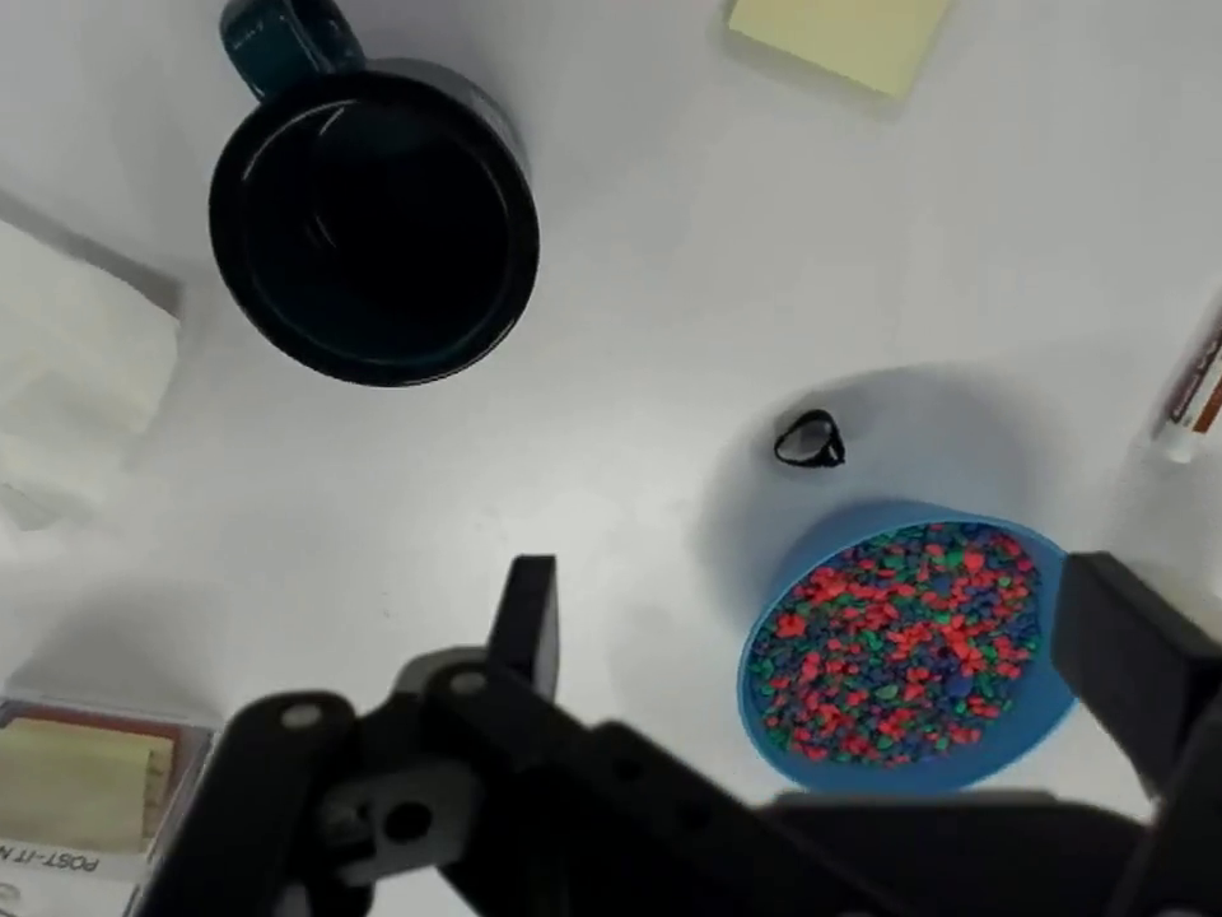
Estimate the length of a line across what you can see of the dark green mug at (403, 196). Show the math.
True size ≈ 10.2 cm
Opposite edges: (210, 184), (534, 205)
Apparent size = √((534 − 210)² + (205 − 184)²) = 325 px
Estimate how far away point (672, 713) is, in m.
0.550
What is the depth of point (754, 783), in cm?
58.8
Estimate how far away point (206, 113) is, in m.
0.367
